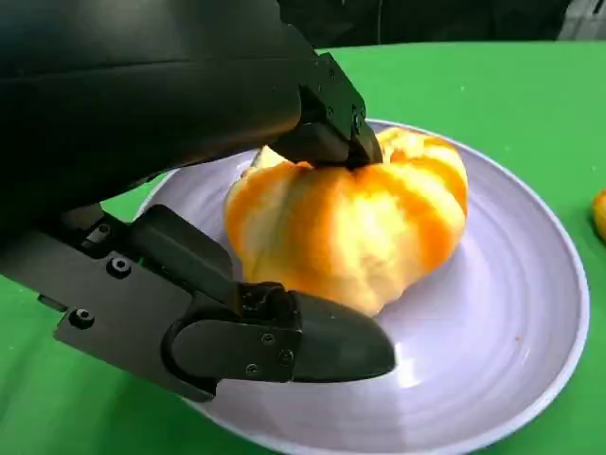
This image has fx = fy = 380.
d(the plate at column 512, row 352, the bread at column 365, row 227) (cm): 8.2
the spot at pixel column 578, row 347 depth from viewpoint (cm): 13.5
range to the plate at column 512, row 352 (cm): 14.7
farther one between the spot at pixel column 545, row 179 and the spot at pixel column 437, row 373: spot at pixel column 545, row 179
